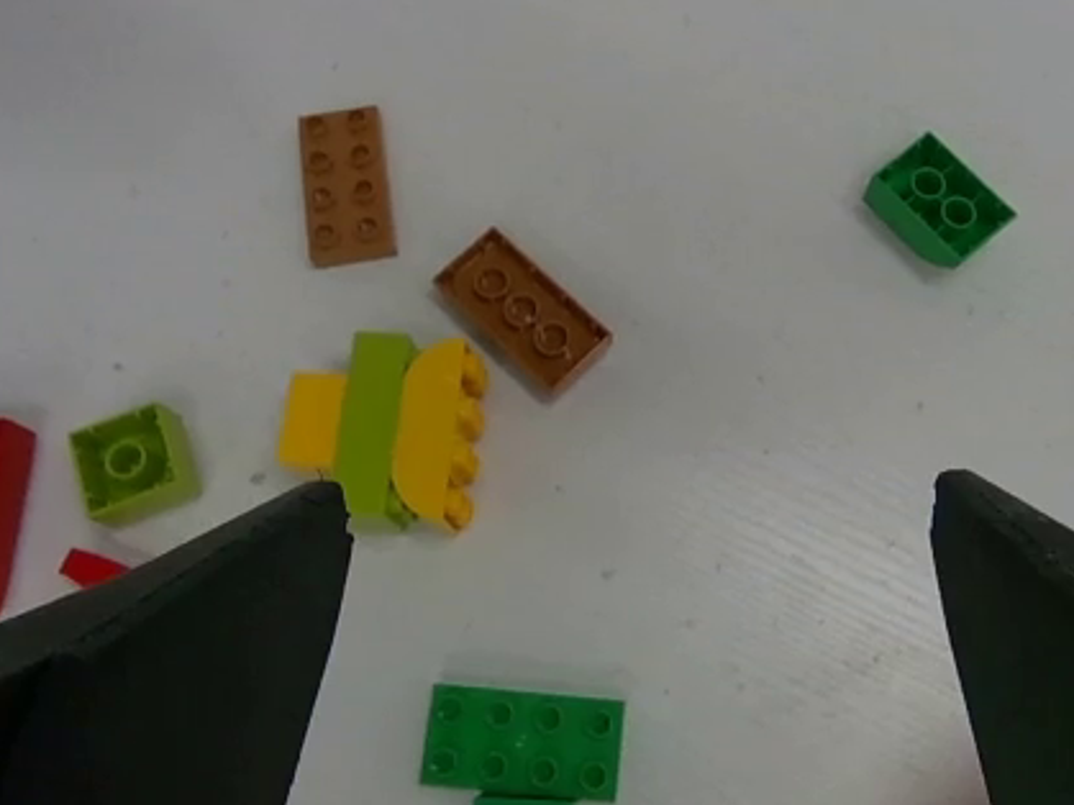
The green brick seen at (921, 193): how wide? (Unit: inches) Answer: roughly 1.9 inches
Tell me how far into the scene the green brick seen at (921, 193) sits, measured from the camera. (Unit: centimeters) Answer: The depth is 39.3 centimeters.
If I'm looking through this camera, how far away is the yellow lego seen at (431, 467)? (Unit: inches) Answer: 13.0 inches, roughly.
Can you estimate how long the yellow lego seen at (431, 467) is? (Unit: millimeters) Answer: Somewhere around 61 millimeters.
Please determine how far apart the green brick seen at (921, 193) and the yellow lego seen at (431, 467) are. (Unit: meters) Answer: It comes to 0.211 meters.
